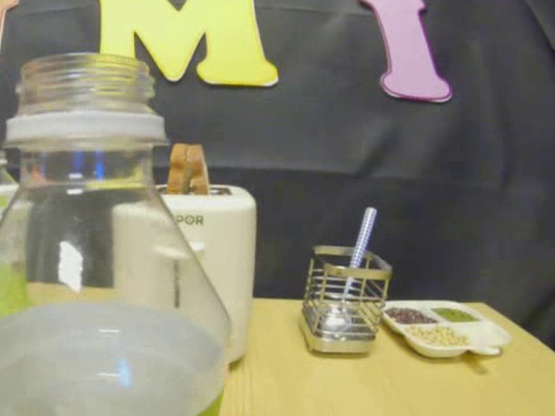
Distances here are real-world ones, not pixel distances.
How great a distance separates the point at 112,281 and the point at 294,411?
0.29 m

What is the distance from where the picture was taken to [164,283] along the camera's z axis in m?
0.08

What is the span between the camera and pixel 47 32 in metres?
0.56

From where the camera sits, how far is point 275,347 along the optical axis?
428 millimetres

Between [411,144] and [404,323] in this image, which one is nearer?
[404,323]

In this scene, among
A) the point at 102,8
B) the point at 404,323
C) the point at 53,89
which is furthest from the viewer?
the point at 102,8

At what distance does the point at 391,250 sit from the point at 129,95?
67.3cm

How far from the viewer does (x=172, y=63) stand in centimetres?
62.0

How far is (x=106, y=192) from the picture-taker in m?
0.08

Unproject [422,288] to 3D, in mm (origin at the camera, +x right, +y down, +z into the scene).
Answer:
(296, 155, 714)

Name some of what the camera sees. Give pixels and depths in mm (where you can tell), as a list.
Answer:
- divided dish [447,328]
- bottle [87,385]: 61 mm
- white toaster [214,251]: 328 mm
- wire holder [346,298]

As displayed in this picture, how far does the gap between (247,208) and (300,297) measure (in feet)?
1.27

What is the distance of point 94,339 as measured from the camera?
65 millimetres

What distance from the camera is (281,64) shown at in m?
0.66

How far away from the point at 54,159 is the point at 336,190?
2.043 feet

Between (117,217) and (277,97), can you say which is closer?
(117,217)

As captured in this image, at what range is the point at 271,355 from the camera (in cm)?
40.6

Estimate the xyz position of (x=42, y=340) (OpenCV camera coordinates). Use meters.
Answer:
(-0.043, 0.029, 0.061)
